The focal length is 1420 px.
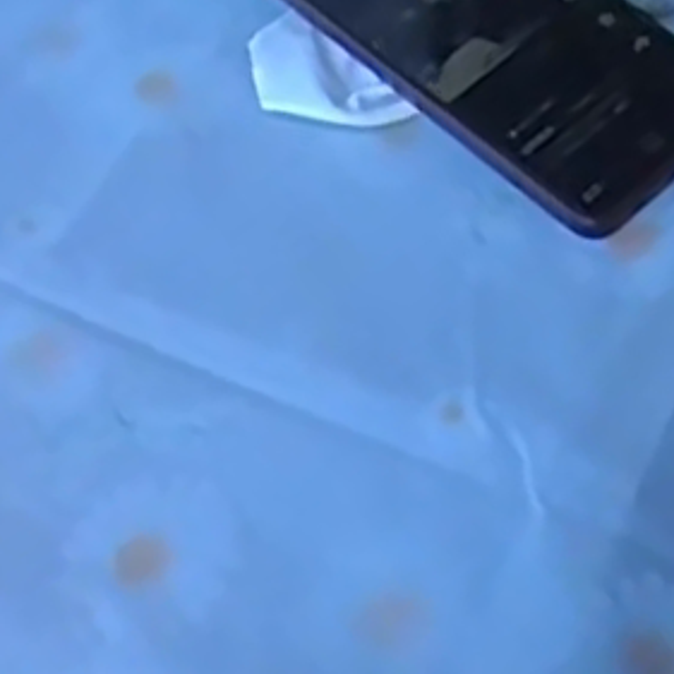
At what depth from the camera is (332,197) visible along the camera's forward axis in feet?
1.492

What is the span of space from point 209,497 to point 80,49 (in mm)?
195

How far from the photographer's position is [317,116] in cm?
47.1

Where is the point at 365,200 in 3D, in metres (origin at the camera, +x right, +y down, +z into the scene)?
(0.009, -0.044, 0.454)

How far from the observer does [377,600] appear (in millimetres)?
368

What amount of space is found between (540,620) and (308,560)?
0.064 meters

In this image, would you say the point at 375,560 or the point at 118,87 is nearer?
the point at 375,560

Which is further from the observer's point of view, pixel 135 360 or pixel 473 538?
pixel 135 360

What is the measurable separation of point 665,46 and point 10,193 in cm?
21.9

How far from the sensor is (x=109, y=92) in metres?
0.492

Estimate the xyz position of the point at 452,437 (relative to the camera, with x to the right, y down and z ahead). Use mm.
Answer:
(32, 28, 393)

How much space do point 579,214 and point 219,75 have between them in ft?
0.446

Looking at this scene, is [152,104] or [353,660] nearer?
[353,660]

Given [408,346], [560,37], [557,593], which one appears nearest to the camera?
[557,593]

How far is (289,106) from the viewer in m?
0.475

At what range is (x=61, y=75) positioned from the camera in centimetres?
50.1

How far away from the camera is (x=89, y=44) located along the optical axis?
0.511 m

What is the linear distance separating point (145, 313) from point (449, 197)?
0.103m

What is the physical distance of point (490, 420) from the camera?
0.395 meters

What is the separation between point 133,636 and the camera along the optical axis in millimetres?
373

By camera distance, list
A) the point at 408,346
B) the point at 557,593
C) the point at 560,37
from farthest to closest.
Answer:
1. the point at 560,37
2. the point at 408,346
3. the point at 557,593

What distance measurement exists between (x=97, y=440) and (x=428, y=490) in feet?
0.319

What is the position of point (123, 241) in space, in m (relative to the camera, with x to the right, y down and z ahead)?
(-0.067, -0.030, 0.450)
